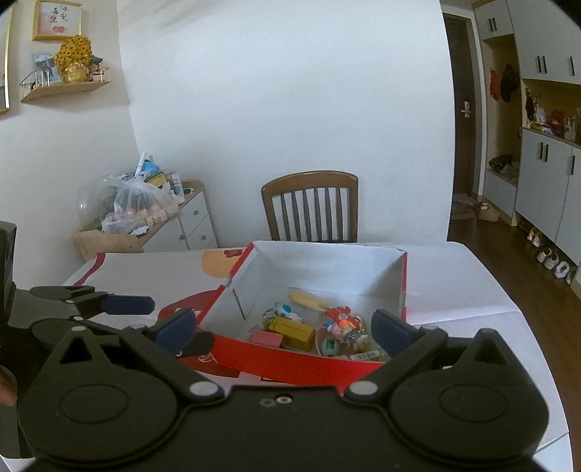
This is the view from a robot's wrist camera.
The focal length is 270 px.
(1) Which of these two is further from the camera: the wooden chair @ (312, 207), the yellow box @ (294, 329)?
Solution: wooden chair
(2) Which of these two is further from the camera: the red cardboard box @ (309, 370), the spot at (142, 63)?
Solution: spot at (142, 63)
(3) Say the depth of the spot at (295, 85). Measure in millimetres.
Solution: 1033
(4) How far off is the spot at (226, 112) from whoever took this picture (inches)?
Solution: 44.3
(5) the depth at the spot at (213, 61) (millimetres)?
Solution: 997
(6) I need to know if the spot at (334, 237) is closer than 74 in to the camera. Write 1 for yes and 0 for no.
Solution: 1
